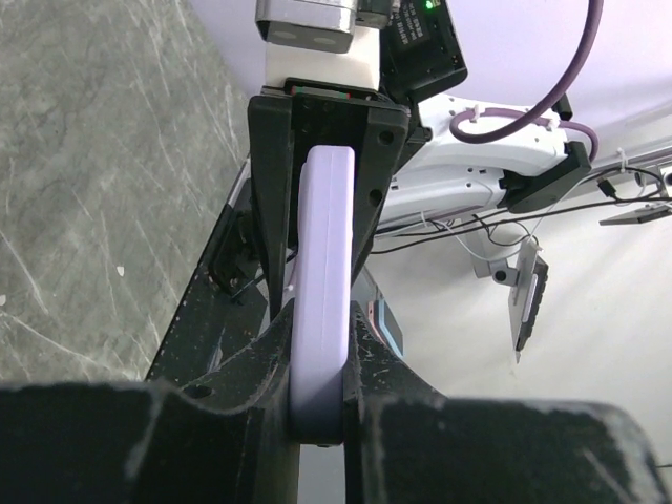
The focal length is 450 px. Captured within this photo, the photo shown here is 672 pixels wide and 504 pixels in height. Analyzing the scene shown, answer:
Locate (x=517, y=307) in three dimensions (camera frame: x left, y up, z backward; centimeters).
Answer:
(-33.0, -10.0, -81.6)

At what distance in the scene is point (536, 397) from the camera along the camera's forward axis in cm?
161.2

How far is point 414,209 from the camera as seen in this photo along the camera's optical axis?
54.0 centimetres

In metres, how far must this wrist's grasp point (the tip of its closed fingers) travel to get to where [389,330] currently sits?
0.90

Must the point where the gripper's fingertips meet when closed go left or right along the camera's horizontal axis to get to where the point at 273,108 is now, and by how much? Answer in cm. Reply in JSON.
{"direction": "left", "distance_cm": 2.7}

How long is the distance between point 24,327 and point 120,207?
0.15 metres

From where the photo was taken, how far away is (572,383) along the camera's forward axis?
154.9 centimetres

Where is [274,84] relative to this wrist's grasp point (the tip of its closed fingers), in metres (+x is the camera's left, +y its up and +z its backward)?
(0.028, 0.103, -0.080)

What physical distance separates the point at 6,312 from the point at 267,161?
0.22 metres

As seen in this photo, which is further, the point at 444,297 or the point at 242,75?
the point at 444,297

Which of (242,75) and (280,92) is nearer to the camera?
(280,92)

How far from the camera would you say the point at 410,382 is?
0.262ft

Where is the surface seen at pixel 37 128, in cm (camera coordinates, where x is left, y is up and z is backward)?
(24.2, 10.0, -37.0)

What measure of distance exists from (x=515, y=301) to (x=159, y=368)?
0.67 meters

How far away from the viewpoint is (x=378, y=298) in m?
1.04

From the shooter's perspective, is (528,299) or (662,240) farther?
(662,240)

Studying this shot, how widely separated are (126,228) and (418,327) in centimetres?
103.5

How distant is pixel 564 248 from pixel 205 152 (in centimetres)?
90.2

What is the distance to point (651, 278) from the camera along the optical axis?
1.18 meters

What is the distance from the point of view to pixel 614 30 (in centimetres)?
69.0

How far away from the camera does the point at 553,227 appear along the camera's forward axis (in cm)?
104.8

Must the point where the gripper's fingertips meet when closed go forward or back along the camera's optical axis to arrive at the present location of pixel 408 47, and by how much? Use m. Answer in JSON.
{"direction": "forward", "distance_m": 0.133}

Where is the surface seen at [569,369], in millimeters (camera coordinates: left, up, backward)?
(-783, -392, -1490)

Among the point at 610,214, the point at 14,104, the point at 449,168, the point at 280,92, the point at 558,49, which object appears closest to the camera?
the point at 280,92

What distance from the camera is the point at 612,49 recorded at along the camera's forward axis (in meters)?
0.71

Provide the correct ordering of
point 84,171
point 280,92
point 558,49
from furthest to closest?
point 558,49
point 84,171
point 280,92

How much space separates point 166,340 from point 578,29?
0.72 m
